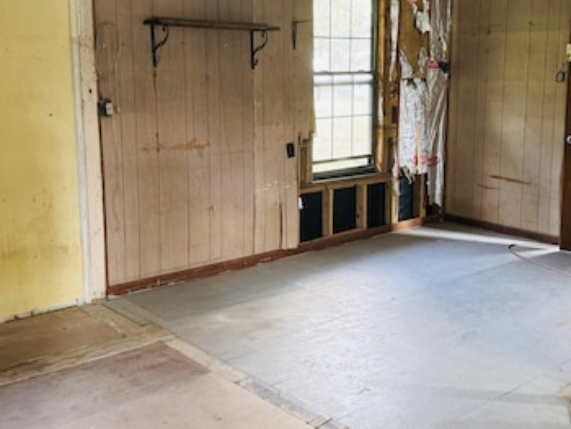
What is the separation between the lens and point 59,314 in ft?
13.4

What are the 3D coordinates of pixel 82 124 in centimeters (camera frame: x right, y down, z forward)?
(-121, -54, 406)

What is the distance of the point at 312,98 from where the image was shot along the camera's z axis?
17.2 ft

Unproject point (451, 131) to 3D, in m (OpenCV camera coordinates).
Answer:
(1.55, -0.78, 6.30)

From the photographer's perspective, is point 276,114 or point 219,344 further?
point 276,114

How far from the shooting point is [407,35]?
5.78 m

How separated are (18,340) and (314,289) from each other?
5.93 ft

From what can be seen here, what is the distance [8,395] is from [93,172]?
1485mm

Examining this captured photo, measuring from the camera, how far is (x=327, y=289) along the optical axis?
178 inches

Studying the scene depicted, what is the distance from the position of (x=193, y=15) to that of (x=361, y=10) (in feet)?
5.57

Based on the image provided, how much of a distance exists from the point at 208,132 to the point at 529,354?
8.05ft

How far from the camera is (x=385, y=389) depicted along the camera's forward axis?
3.14 metres

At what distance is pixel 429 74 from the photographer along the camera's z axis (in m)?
6.03

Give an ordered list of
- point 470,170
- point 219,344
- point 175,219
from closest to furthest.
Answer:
1. point 219,344
2. point 175,219
3. point 470,170

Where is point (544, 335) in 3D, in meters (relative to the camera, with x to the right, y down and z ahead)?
(1.40, 0.65, 3.73)

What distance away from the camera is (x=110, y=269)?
14.2 ft

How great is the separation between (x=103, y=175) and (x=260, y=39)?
1.51m

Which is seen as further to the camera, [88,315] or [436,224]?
[436,224]

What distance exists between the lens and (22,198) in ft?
12.9

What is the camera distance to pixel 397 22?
5675 mm

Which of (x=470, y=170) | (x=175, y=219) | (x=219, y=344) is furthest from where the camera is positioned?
(x=470, y=170)

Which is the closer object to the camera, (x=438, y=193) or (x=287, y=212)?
(x=287, y=212)

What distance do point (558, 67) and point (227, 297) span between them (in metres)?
3.23
